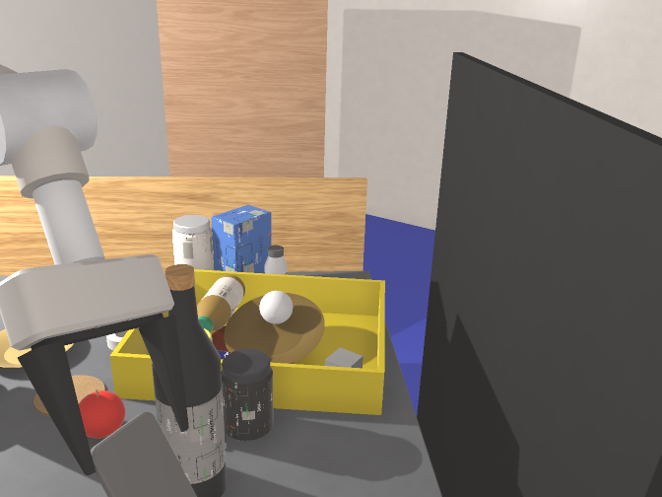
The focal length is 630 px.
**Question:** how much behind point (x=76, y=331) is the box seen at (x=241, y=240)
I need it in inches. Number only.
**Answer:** 26.0

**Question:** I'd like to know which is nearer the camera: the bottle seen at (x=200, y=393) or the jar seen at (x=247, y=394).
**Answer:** bottle

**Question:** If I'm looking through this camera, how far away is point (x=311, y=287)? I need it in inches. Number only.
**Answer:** 46.9

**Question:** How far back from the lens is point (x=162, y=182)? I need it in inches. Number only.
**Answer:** 56.6

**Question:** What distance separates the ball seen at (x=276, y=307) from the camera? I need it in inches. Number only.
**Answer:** 41.7

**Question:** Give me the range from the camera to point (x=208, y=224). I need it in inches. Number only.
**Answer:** 47.9

